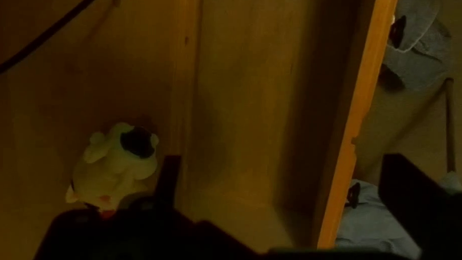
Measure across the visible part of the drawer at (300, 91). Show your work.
Real size: about 16.4 cm
Opposite edges: (174, 82), (372, 97)
Size in pixels = sqrt((372 - 174)^2 + (97 - 82)^2) = 199 px
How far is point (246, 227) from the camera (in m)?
0.451
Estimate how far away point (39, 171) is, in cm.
40.2
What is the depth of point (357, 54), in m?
0.308
